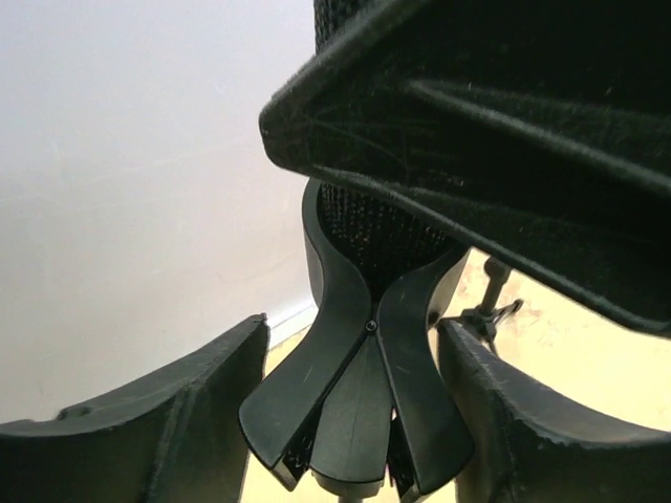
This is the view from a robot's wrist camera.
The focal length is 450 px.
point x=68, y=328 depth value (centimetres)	35.3
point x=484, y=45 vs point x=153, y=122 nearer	point x=484, y=45
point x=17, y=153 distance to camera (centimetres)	26.9
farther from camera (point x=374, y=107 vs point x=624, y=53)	point x=374, y=107
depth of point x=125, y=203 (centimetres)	33.0
